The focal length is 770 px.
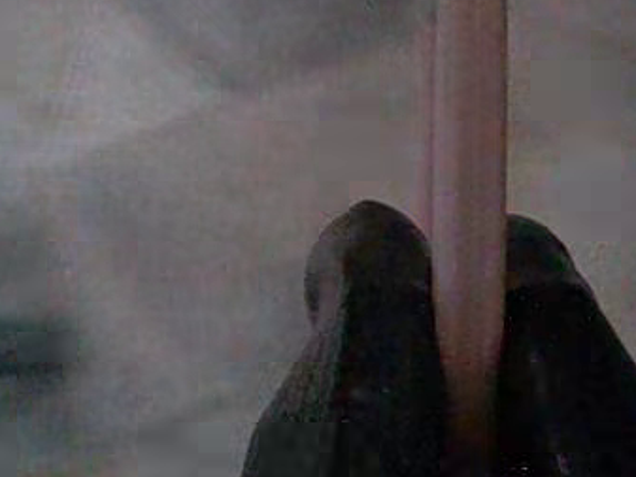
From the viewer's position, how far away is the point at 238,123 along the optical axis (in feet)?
2.375

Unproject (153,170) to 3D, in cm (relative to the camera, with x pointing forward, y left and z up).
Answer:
(71.8, 15.1, 6.3)

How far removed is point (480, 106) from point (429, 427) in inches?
1.17

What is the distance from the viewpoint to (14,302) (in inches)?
27.56

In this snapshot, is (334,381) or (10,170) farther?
(10,170)

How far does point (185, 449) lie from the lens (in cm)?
66.8

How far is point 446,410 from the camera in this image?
2.67 inches

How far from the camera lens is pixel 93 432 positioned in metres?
0.674

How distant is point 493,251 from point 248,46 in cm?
70.1

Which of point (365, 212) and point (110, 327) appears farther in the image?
point (110, 327)

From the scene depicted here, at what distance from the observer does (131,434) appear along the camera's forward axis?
0.673 meters

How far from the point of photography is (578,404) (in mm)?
62

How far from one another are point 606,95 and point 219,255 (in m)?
0.440

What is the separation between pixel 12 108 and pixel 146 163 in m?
0.140

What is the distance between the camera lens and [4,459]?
26.53 inches

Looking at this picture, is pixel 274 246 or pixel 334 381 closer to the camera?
pixel 334 381

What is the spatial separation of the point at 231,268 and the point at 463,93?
24.95 inches

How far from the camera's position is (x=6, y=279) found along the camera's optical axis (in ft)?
2.310

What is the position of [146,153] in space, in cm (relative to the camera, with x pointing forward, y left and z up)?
(72.2, 15.9, 8.0)

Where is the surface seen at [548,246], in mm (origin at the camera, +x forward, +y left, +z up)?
(78, -24, -1)
